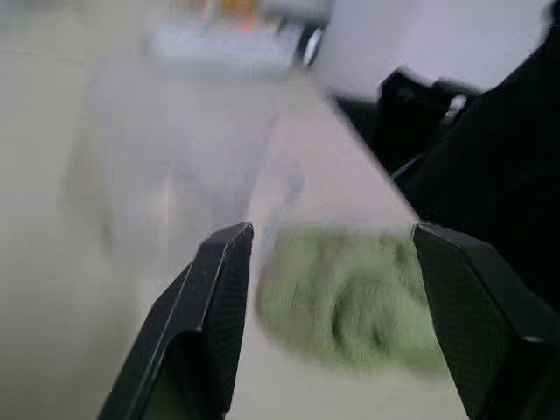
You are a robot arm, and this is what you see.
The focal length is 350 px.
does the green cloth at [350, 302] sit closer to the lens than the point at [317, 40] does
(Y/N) Y.
